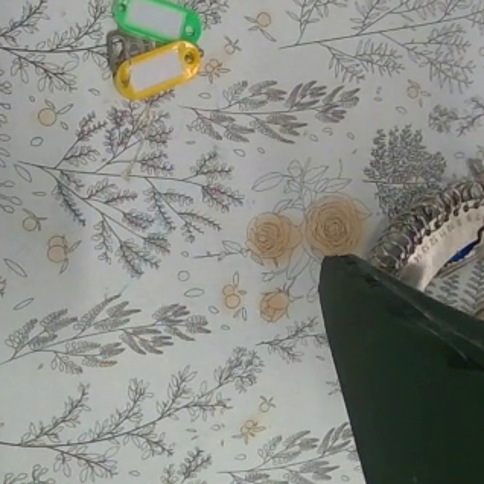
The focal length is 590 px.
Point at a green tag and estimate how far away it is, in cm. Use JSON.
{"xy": [146, 15], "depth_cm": 31.1}
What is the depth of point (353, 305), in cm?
12.8
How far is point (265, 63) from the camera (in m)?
0.335
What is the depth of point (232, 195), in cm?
32.9
